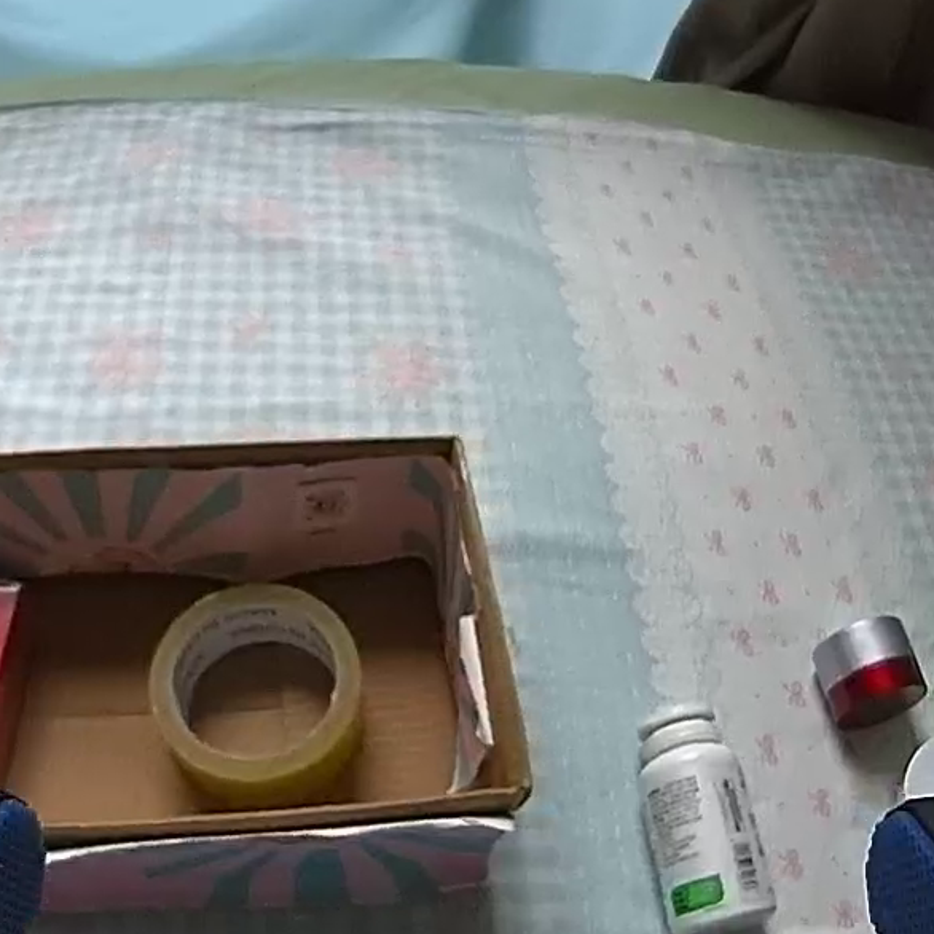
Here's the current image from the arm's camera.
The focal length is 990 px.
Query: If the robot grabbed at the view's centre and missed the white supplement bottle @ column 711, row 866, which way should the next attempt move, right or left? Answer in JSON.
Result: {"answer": "right"}
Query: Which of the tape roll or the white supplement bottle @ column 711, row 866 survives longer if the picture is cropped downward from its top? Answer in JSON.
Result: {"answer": "the white supplement bottle"}
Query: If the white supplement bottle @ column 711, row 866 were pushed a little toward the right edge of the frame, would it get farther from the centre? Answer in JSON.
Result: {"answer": "yes"}
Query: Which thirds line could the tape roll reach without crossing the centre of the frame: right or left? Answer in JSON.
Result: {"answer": "left"}
